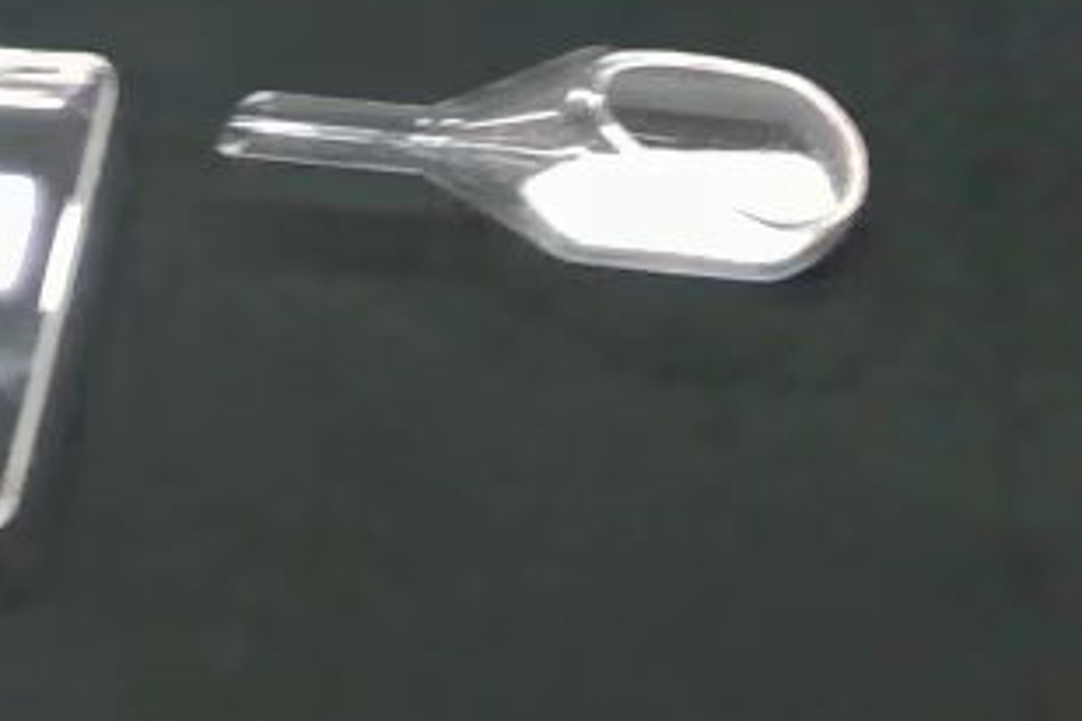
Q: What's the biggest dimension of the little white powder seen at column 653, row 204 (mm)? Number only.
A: 51
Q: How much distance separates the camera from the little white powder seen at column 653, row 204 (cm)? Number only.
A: 36.6
